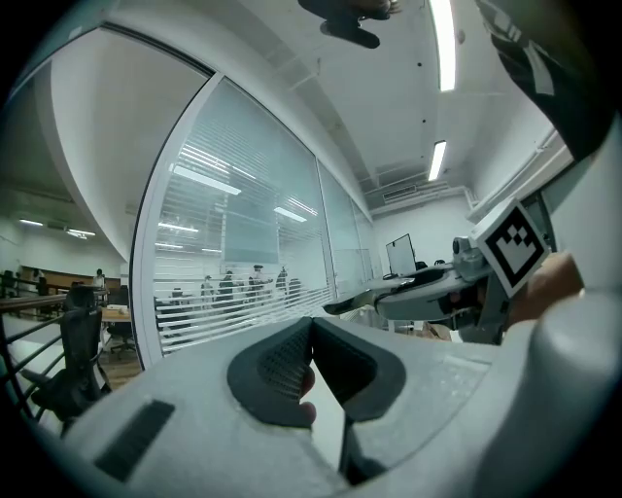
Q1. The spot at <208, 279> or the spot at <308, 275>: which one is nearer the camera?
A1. the spot at <208, 279>

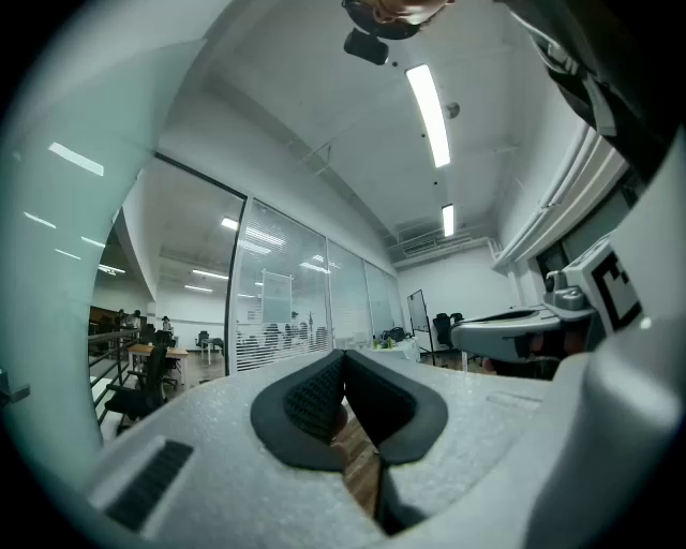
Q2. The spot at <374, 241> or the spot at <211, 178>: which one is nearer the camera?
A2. the spot at <211, 178>

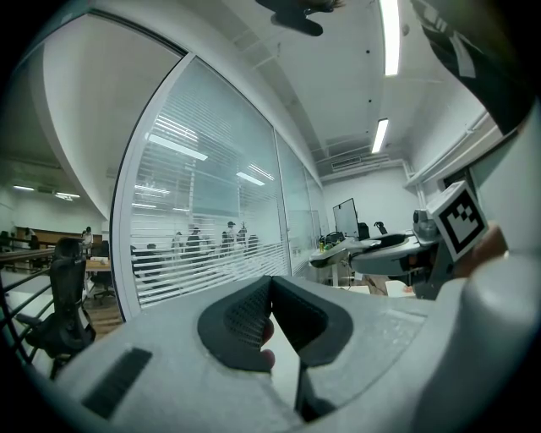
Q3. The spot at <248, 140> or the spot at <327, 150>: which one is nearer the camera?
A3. the spot at <248, 140>

